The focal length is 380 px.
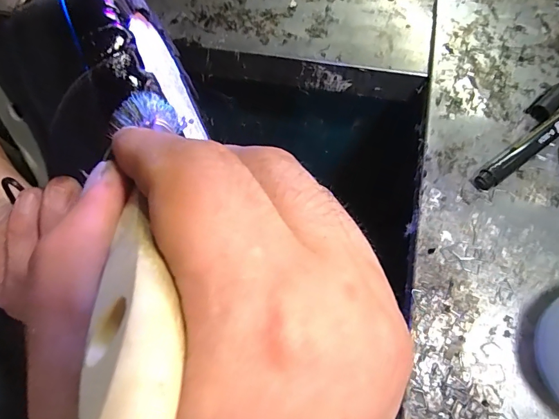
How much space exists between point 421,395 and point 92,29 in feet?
0.907

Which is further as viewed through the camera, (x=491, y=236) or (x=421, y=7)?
(x=421, y=7)

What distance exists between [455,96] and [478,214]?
113 millimetres

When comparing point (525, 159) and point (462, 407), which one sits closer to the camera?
point (462, 407)

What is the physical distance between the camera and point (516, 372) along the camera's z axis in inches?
9.95

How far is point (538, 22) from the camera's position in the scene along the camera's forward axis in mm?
355

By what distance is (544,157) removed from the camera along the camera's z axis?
303 mm

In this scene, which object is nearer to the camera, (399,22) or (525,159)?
(525,159)

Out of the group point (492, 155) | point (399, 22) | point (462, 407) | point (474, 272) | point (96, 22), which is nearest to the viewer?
point (96, 22)

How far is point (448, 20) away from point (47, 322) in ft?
1.332

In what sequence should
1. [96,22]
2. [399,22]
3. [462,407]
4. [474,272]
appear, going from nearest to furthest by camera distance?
[96,22]
[462,407]
[474,272]
[399,22]

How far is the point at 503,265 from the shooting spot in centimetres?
27.8

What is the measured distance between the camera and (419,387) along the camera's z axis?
0.829ft

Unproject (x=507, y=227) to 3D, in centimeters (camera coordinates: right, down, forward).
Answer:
(17.6, 1.4, 28.6)

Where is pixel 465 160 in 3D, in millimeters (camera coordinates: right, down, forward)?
(154, -41, 309)

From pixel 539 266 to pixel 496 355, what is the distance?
0.250 feet

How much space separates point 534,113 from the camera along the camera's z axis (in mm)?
315

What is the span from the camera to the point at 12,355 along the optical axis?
0.294m

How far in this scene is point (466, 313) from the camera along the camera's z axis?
0.268 m

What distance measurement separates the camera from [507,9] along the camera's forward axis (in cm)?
36.3

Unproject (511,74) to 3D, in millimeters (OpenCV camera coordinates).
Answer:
(210, -122, 336)

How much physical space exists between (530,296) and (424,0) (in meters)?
0.301

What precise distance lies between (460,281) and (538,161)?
12.5cm
